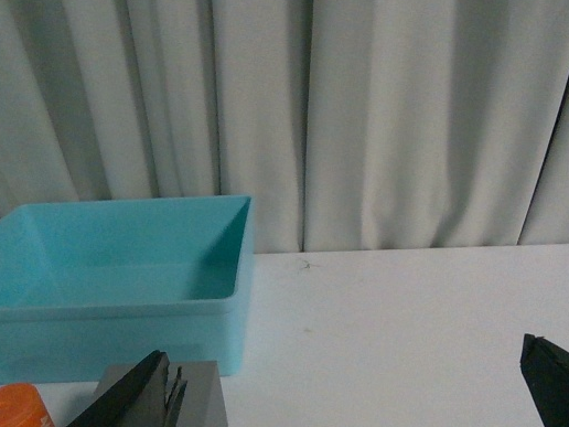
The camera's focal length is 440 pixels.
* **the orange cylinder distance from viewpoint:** 31 cm
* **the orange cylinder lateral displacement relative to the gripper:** 21 cm to the left
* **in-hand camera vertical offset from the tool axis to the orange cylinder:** 19 cm down
